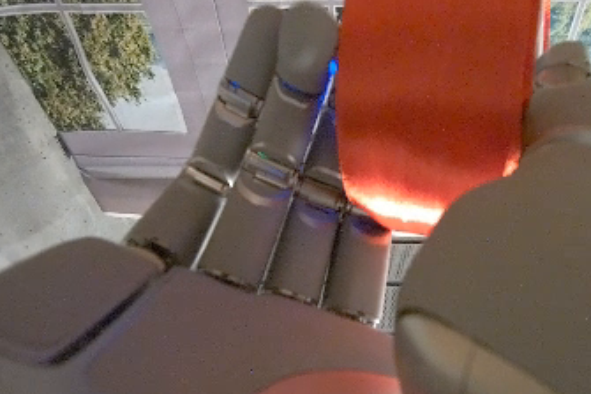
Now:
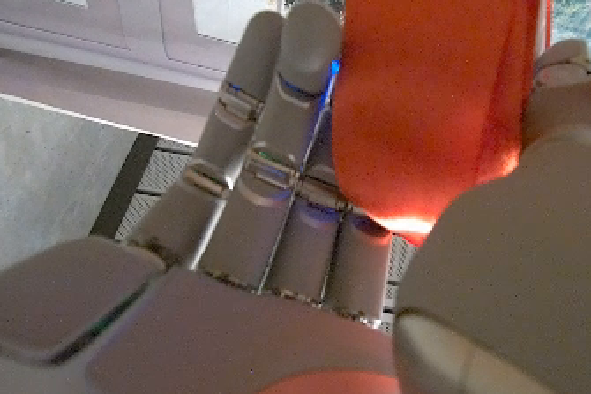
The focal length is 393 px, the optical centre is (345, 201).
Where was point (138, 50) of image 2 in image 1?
hidden
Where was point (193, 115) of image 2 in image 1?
hidden
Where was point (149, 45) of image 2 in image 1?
hidden
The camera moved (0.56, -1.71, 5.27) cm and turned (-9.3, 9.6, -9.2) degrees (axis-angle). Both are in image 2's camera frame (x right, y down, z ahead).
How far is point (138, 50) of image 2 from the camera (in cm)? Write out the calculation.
Match in image 1: hidden, so can't triangulate
Depth ≈ 59.7 cm
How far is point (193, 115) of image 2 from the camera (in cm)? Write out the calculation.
Match in image 1: hidden, so can't triangulate
Depth ≈ 67.2 cm
